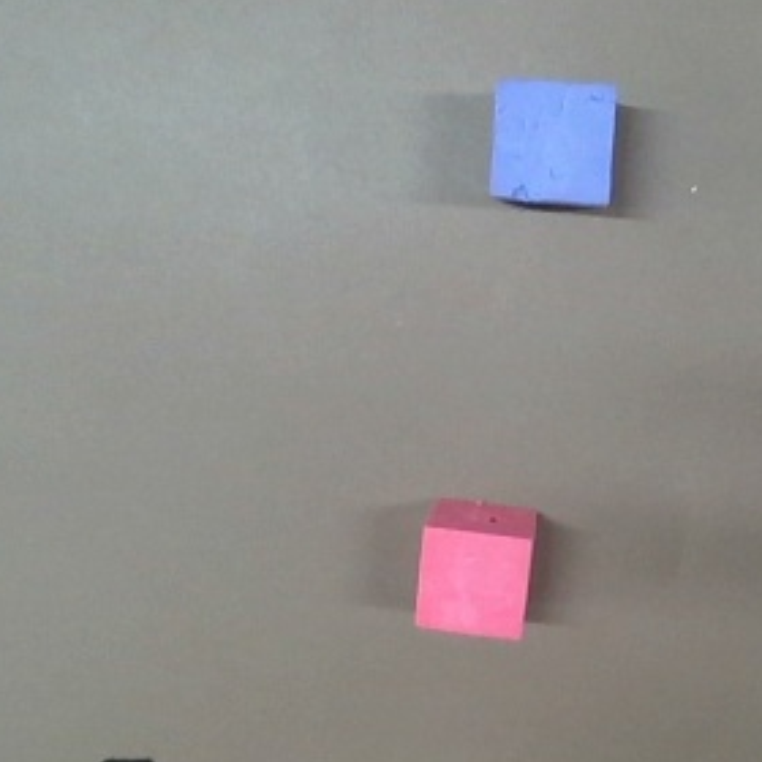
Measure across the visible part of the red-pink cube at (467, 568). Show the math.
Real size: about 6.4 cm
Edge pixels: (416, 561), (532, 577)
Size in the image = sqrt((532 - 416)^2 + (577 - 561)^2) = 117 px
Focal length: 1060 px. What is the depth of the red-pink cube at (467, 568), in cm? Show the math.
Distance from the camera = focal length * real size / size in the image = 1060 * 6.4 / 117 = 58.0 cm
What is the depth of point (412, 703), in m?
0.66
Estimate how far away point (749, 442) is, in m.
0.62
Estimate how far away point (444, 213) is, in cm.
60.0
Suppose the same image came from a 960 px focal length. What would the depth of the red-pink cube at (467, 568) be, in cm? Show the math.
Distance from the camera = focal length * real size / size in the image = 960 * 6.4 / 117 = 52.5 cm
